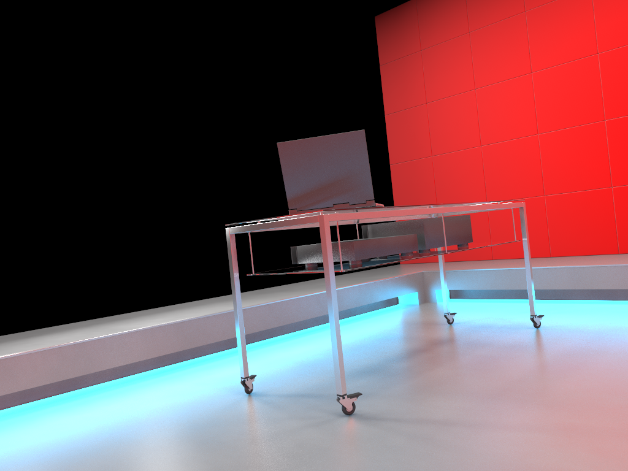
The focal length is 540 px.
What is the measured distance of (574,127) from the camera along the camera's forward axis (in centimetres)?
420

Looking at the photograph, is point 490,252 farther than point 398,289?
Yes

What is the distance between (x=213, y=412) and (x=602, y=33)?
3.86 meters

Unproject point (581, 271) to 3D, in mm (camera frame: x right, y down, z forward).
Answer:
(1706, 229, 3474)

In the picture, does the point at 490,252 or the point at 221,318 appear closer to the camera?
the point at 221,318

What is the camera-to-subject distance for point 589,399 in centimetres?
173

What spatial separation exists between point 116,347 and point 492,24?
12.9 ft

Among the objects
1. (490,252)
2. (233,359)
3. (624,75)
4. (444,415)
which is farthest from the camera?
(490,252)

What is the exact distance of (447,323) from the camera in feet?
10.9

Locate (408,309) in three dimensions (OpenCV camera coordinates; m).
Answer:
(0.71, 0.55, 4.05)

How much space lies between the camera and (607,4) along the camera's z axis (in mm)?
3980

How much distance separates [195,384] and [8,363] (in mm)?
759

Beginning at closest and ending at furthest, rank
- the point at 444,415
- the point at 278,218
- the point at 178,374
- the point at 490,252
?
the point at 444,415 < the point at 278,218 < the point at 178,374 < the point at 490,252

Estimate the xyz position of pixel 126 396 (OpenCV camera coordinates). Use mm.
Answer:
(-811, 697, 2355)

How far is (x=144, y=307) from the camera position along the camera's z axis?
3489 mm

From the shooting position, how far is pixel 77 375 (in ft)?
7.84

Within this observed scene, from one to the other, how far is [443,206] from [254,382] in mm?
1162

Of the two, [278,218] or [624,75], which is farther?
[624,75]

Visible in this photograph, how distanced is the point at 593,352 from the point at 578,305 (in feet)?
4.21

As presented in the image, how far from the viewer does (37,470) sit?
63.2 inches

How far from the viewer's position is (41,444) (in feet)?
6.01

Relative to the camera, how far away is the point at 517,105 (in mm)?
4500

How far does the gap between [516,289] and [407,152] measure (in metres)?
1.87
